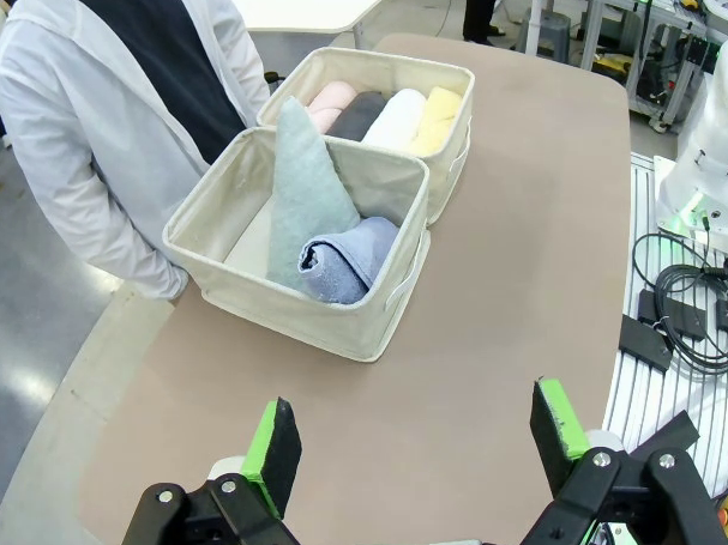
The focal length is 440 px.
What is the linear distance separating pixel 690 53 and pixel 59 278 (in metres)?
3.422

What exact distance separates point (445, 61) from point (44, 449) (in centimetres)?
193.1

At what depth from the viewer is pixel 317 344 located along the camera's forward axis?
1.735 feet

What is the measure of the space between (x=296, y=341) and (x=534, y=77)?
0.735m

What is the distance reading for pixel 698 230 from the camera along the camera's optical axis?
715 mm

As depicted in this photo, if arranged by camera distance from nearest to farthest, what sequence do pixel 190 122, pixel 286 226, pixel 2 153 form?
pixel 286 226, pixel 190 122, pixel 2 153

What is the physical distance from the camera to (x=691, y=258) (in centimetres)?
70.8

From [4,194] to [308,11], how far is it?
2697 millimetres

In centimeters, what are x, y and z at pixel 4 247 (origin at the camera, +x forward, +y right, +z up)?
(200.2, -220.0, 15.8)

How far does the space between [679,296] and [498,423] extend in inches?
19.43

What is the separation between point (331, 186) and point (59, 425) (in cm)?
161.4

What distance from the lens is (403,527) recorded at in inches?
16.39

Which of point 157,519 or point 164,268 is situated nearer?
point 157,519

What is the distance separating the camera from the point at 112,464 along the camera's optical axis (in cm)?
47.3

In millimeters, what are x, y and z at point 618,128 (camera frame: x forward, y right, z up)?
(721, 499, 284)

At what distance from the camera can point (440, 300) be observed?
1.847 ft

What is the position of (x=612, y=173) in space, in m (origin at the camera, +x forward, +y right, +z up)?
(0.660, 0.432, 0.174)

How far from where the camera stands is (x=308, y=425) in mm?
490

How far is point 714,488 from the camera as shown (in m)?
0.475

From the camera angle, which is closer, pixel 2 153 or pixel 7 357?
pixel 7 357

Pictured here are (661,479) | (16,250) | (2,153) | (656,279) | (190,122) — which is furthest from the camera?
(2,153)

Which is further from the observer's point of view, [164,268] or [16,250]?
[16,250]

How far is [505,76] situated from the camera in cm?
83.0
